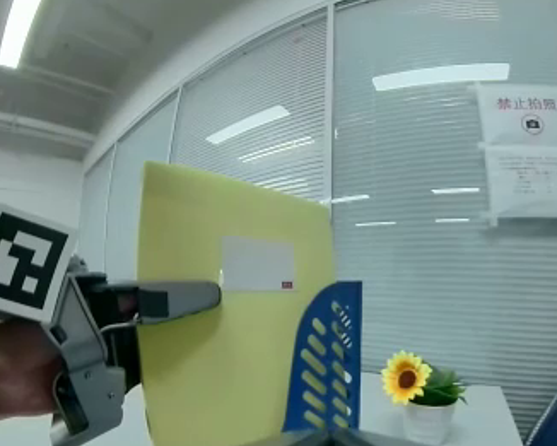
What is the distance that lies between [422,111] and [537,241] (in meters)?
0.558

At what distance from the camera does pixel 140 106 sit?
2.257 metres

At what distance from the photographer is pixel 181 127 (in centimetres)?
169.7

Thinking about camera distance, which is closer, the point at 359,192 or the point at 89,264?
the point at 359,192

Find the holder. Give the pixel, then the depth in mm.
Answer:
[325,354], 262 mm

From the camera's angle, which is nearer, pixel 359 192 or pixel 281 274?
pixel 281 274

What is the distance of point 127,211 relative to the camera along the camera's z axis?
2006 mm

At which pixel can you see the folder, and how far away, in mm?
[229, 328], 226 mm

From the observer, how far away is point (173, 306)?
19.4cm

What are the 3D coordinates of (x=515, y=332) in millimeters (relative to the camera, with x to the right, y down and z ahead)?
(661, 266, 489)

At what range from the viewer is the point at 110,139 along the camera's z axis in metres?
2.643

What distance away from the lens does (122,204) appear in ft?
6.869

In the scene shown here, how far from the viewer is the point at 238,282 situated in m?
0.247

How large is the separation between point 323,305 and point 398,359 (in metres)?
0.243

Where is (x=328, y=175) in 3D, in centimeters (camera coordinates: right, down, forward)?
(18.0, -17.9, 96.0)

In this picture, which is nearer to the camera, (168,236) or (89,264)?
(168,236)

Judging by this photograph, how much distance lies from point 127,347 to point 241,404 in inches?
4.50

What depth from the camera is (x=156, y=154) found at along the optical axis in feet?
6.059

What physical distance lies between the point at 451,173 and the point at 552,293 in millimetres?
470
